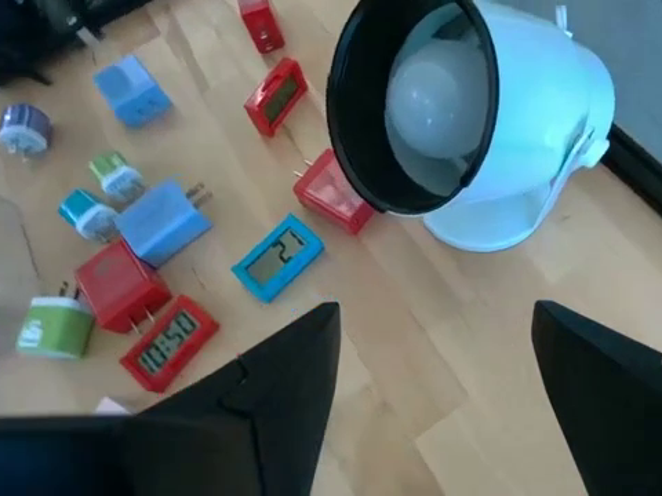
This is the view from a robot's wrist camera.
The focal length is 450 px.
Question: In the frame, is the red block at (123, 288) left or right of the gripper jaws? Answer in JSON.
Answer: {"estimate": "left"}

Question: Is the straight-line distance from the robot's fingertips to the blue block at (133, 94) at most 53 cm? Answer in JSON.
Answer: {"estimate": true}

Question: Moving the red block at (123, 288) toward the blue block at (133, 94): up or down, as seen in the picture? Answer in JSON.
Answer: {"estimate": "up"}

